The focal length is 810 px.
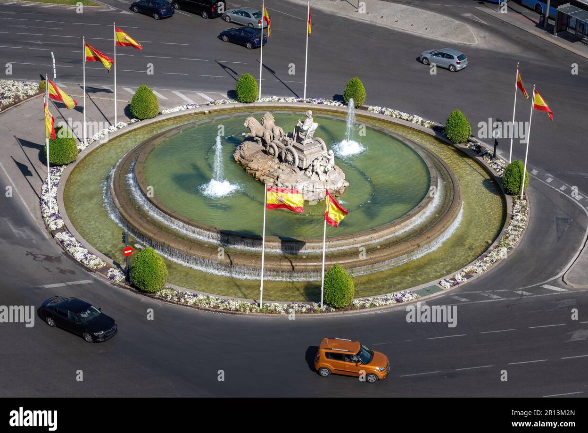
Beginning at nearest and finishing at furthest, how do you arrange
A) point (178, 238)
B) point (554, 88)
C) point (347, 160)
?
point (178, 238) → point (347, 160) → point (554, 88)

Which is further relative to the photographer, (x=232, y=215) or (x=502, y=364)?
(x=232, y=215)

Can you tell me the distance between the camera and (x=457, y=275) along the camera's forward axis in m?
45.3

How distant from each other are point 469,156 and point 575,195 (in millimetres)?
8406

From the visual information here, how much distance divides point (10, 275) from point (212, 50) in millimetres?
36223

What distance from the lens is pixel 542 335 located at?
4038 cm

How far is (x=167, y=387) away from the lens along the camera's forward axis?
36.2 meters

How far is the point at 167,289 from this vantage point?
4306 cm

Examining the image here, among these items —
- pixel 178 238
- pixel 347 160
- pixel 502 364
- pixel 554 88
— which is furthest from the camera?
pixel 554 88

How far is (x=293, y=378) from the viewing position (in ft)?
122

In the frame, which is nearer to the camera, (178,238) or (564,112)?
(178,238)

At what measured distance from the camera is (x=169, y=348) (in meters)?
38.8

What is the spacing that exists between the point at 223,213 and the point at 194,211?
67.9 inches

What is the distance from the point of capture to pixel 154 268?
41.8 meters

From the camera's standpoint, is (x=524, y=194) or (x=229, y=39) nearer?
(x=524, y=194)

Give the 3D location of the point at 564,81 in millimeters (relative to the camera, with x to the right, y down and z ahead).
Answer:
(23243, -11622, 70017)

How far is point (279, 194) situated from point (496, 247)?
14.1 m

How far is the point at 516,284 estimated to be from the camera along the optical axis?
4472 cm

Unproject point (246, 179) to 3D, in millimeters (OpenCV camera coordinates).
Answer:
(-3077, -2391, 52550)

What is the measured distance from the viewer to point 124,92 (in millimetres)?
66196

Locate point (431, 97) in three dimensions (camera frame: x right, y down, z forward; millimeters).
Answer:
(11390, -9850, 67310)

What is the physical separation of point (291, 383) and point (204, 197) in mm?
17210

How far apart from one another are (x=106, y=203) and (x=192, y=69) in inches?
893
